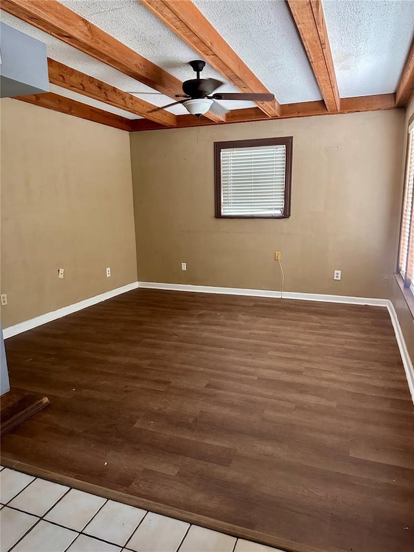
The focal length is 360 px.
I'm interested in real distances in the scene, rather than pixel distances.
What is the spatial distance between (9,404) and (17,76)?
2.13 meters

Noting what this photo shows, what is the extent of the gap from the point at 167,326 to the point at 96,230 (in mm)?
1799

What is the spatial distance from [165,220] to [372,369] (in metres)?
3.62

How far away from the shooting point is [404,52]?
9.20 feet

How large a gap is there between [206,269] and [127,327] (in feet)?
5.87

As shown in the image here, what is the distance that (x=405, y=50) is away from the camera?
109 inches

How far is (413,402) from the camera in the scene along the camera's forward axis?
2385 mm

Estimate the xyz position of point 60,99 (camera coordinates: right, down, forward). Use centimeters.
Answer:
(-162, -195, 395)

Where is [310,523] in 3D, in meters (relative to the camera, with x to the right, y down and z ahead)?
(0.44, 1.05, 1.51)

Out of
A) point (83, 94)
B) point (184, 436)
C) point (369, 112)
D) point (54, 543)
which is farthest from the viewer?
point (369, 112)

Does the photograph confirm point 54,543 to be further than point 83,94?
No

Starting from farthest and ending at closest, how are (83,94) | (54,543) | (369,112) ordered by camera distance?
(369,112)
(83,94)
(54,543)

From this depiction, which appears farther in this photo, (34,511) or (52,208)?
(52,208)

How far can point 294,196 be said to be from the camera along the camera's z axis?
471cm

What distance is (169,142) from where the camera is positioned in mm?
5207

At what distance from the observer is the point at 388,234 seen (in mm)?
4387

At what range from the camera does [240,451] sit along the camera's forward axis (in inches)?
77.6

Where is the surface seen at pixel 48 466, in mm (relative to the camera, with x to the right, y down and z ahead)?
(-828, 998, 1865)

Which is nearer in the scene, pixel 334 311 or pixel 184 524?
pixel 184 524

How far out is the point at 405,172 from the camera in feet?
12.9

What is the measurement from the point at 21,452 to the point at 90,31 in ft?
8.78

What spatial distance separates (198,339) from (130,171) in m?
3.12

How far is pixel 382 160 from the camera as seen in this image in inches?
168
